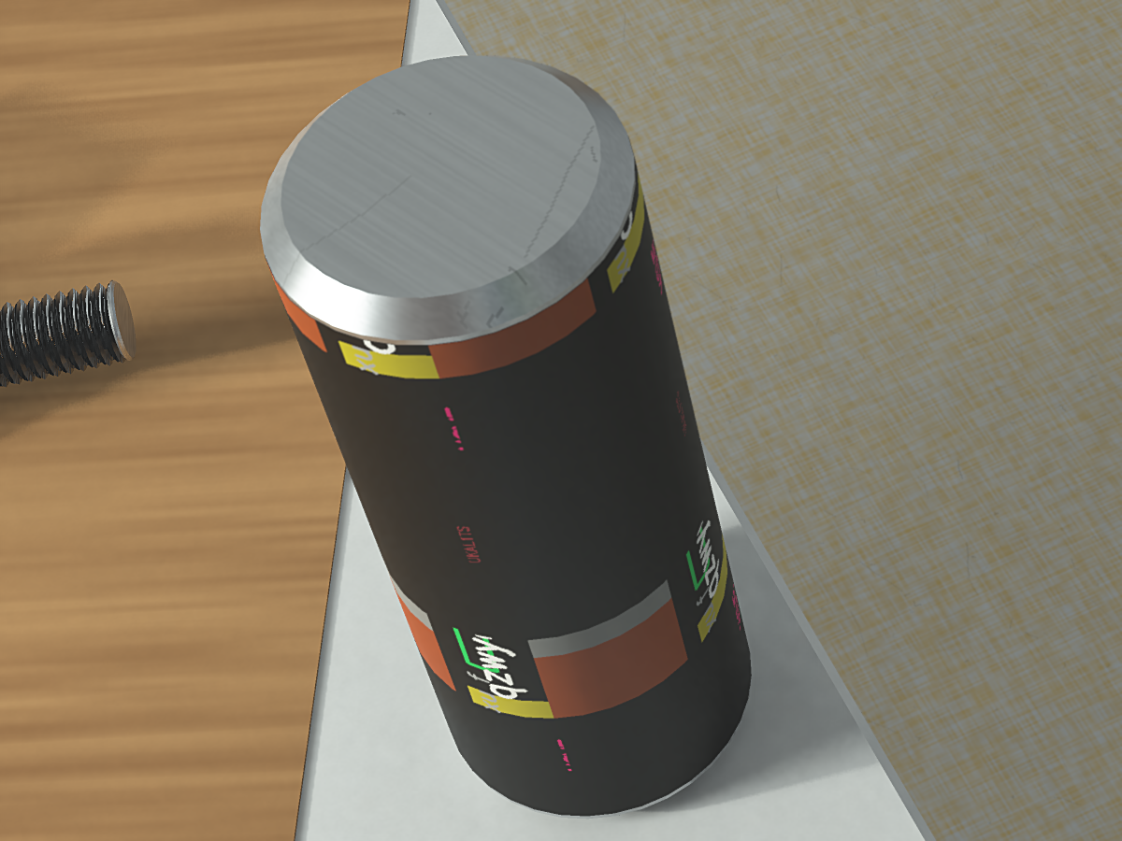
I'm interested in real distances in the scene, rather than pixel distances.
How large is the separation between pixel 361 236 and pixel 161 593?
0.514 ft

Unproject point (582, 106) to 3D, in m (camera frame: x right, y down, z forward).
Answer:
(0.003, -0.043, 0.406)

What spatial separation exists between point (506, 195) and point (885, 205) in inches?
57.26

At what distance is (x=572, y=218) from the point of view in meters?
0.393

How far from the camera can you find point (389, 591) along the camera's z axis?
20.81 inches

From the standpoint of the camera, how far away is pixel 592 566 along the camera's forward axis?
434 millimetres

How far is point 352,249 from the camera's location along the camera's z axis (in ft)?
1.302

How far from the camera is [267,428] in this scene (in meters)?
0.557

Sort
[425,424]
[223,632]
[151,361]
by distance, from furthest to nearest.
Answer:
1. [151,361]
2. [223,632]
3. [425,424]

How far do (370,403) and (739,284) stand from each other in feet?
4.650

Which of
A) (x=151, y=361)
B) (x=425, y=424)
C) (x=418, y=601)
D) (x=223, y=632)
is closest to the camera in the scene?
(x=425, y=424)

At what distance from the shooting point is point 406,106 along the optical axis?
0.412 metres

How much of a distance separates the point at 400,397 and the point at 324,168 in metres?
0.034

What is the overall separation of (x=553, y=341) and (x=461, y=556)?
48 mm

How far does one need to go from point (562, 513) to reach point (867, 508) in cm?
128.3

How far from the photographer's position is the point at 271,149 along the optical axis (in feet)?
1.978

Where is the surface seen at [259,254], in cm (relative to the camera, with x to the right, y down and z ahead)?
(-6.0, -3.3, 58.5)

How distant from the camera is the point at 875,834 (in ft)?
1.576

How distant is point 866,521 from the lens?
1.687 meters

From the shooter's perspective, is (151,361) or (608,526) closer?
(608,526)

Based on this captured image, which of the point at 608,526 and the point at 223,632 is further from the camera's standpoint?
the point at 223,632

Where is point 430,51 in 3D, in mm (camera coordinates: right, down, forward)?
(-27, -77, 613)
